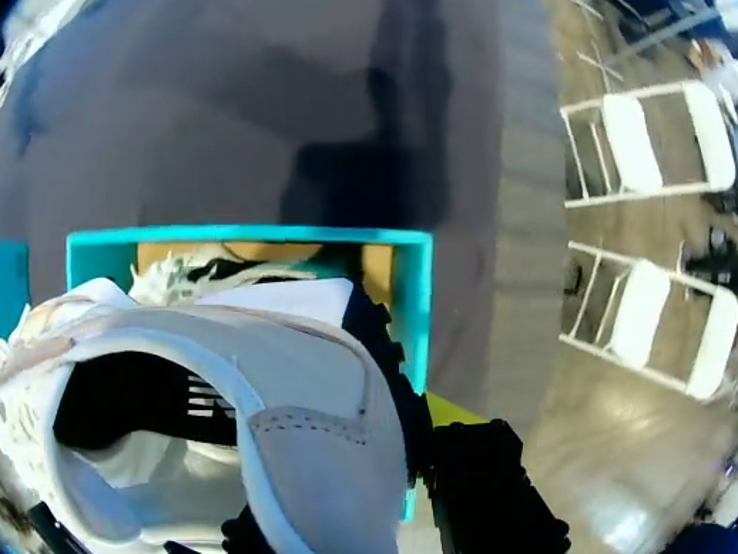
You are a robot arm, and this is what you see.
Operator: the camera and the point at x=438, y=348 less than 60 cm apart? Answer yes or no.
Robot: yes
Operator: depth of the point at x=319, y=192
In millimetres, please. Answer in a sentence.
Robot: The range from the camera to the point at x=319, y=192 is 343 mm.
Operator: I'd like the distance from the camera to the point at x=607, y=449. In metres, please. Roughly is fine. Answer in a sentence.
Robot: In camera coordinates, the point at x=607, y=449 has a depth of 1.36 m.
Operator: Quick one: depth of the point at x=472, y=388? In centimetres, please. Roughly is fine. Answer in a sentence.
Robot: Relative to the camera, the point at x=472, y=388 sits at a depth of 38 cm.
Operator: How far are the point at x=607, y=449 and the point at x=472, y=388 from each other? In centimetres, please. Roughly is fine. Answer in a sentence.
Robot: Taking depth into account, the point at x=607, y=449 and the point at x=472, y=388 are 210 cm apart.
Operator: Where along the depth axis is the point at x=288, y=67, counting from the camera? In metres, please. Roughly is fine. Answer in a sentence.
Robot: In this image, the depth of the point at x=288, y=67 is roughly 0.32 m.
